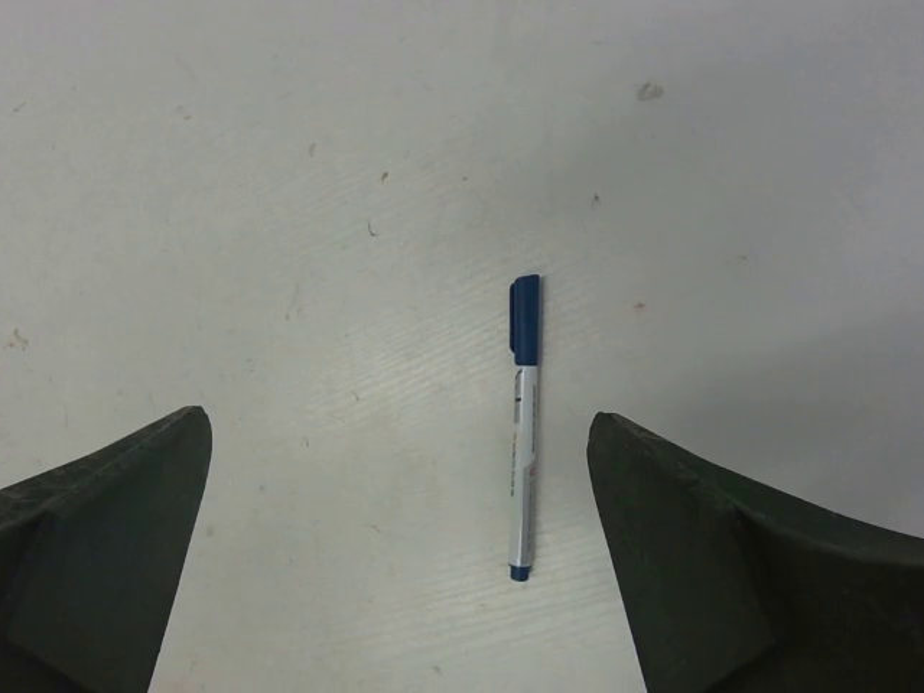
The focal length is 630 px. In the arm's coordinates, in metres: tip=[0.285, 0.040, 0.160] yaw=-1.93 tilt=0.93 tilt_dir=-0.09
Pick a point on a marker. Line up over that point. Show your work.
Marker: pixel (524, 429)
Spot straight below the gripper: (514, 388)
Offset right in the image ≈ 0.005 m
Offset up in the image ≈ -0.019 m
Image right, in the arm's axes = (cos(yaw), sin(yaw)) = (cos(-1.93), sin(-1.93)) = (-0.352, -0.936)
Image up, in the arm's axes = (-sin(yaw), cos(yaw)) = (0.936, -0.352)
Move = offset right × image right + offset up × image up = 0.005 × (-0.352, -0.936) + (-0.019) × (0.936, -0.352) = (-0.020, 0.002) m
Goal = tip + move = (0.285, 0.040) + (-0.020, 0.002) = (0.265, 0.042) m
Length of the move = √((-0.020)² + 0.002²) = 0.02010 m
Lined up before moving (within 0.02 m)? 0.02010 ≥ 0.02, so no
